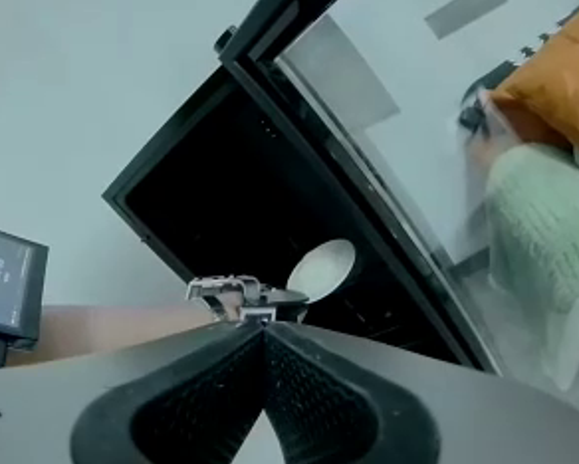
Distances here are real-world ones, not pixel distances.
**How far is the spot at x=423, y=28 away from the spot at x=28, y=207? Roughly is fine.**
868 millimetres.

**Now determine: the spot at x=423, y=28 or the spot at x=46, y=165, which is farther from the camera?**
The spot at x=46, y=165.

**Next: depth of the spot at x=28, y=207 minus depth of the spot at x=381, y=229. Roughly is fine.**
257 millimetres.

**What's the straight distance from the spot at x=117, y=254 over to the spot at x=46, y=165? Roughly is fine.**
328 millimetres.

